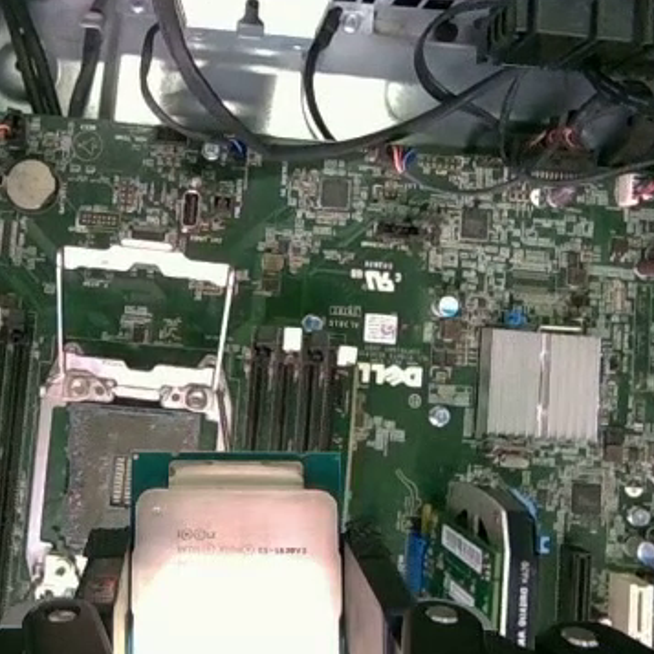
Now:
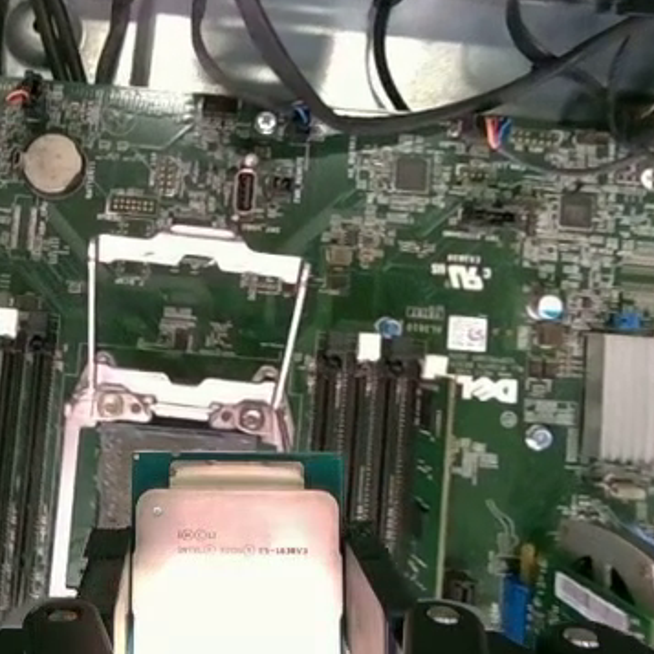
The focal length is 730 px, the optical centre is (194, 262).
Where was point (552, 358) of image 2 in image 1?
[452, 349]
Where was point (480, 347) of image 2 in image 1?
[391, 340]
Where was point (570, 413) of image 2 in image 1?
[467, 395]
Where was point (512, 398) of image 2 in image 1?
[417, 383]
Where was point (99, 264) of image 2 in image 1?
[66, 270]
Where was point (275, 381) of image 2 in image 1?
[214, 367]
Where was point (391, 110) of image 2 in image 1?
[319, 139]
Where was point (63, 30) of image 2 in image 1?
[41, 69]
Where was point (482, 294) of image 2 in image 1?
[394, 295]
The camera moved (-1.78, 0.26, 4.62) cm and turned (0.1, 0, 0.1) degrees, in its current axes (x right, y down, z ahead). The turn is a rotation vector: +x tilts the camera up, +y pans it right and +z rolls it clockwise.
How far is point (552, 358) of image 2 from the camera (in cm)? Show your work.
In image 1: (452, 349)
Lens distortion: small
With the camera's turn undone = (452, 349) rotated by (-0.1, 0, -0.1) degrees = (452, 350)
Parallax in x = 452 - 552 = -100 px
Pixels from centre = 452 - 194 = 258 px
Depth = (focal length * move right - pixels from centre * move ahead) / parallax = (730 * (-1.78) - 258 * 4.62) / (-100) = (-1299.4 - 1191.96) / (-100) = -2491.36 / (-100) = 24.9 cm
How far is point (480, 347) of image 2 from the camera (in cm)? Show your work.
In image 1: (391, 340)
Lens distortion: small
With the camera's turn undone = (391, 340) rotated by (-0.1, 0, -0.1) degrees = (391, 341)
Parallax in x = 391 - 480 = -89 px
Pixels from centre = 391 - 194 = 197 px
Depth = (focal length * move right - pixels from centre * move ahead) / parallax = (730 * (-1.78) - 197 * 4.62) / (-89) = (-1299.4 - 910.14) / (-89) = -2209.54 / (-89) = 24.8 cm
